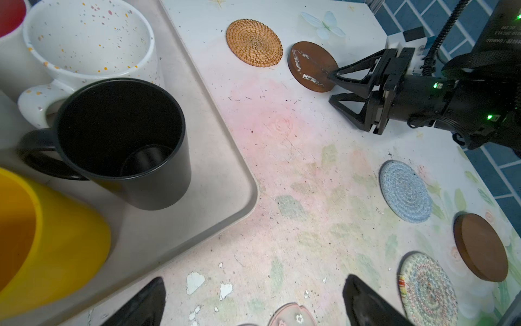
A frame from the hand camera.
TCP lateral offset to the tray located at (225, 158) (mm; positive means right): -36
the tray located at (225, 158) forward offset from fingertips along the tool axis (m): 0.174
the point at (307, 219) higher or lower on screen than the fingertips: higher
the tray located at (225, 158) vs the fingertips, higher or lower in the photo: higher
